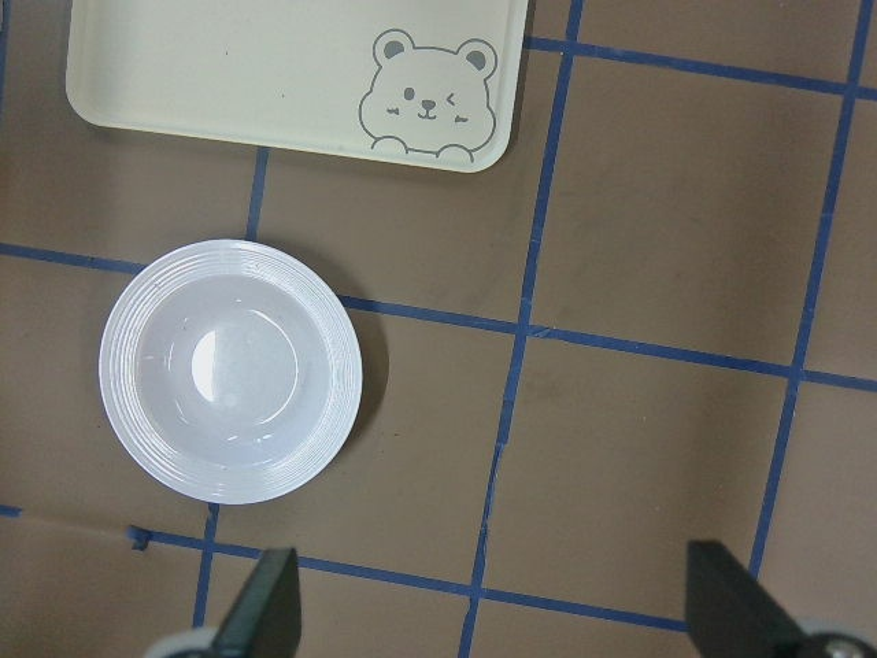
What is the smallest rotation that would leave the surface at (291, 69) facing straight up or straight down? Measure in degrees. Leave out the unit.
0

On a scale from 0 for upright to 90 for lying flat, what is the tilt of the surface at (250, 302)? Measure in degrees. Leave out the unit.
66

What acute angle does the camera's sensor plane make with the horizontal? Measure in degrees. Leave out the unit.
5

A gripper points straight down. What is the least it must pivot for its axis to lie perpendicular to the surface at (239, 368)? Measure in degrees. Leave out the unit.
1

